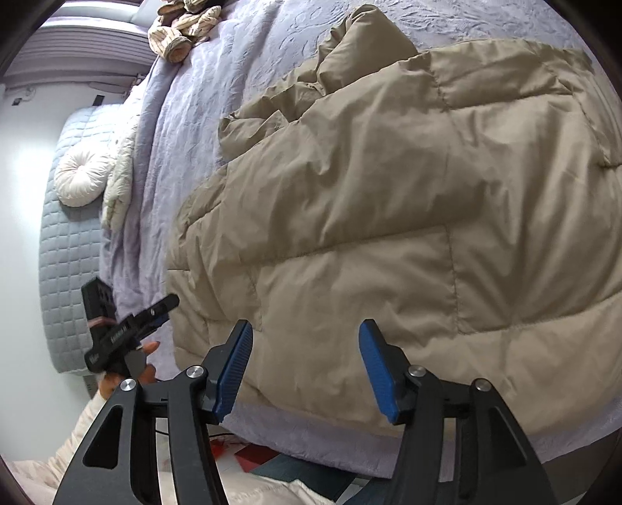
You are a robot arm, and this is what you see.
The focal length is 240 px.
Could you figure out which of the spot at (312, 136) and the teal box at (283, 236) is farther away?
no teal box visible
Between the jacket at (408, 202) and the spot at (442, 147), how far is it (centimetres)?
3.3
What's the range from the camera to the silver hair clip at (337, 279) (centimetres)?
can't see any silver hair clip
